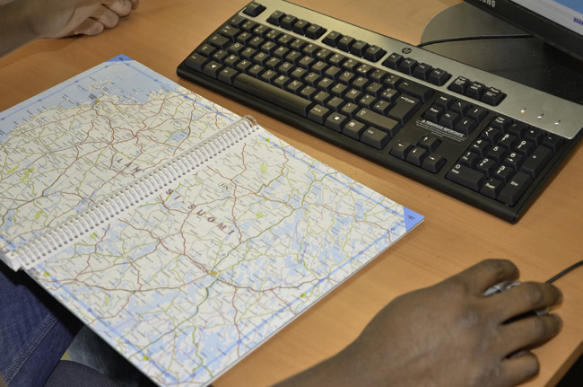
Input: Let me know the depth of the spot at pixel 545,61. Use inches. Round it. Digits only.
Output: 49
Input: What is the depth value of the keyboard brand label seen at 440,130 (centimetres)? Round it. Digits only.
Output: 114
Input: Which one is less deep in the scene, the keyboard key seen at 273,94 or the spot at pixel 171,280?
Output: spot at pixel 171,280
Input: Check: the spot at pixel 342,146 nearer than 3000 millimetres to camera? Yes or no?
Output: yes
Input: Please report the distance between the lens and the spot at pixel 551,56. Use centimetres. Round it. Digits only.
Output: 124
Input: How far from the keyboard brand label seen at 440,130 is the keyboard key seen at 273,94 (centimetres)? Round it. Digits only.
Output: 22
